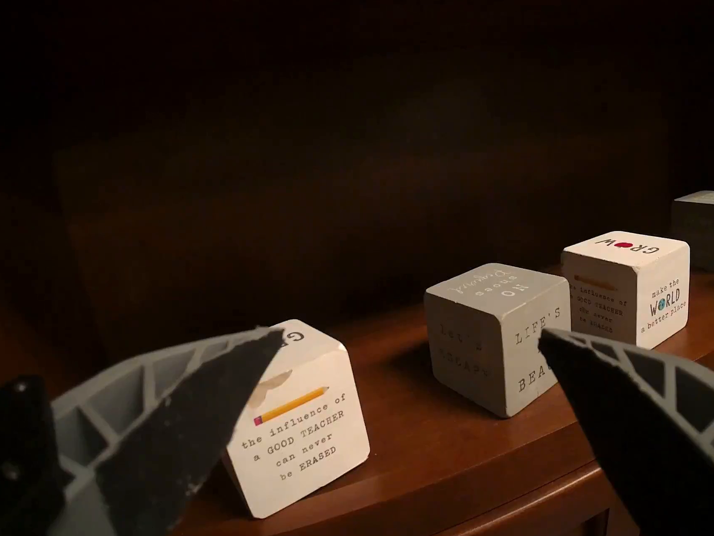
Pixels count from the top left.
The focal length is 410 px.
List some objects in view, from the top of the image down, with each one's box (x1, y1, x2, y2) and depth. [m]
- white block: [562, 231, 690, 348], 0.288 m
- white block: [425, 264, 570, 417], 0.253 m
- white block: [224, 320, 369, 518], 0.209 m

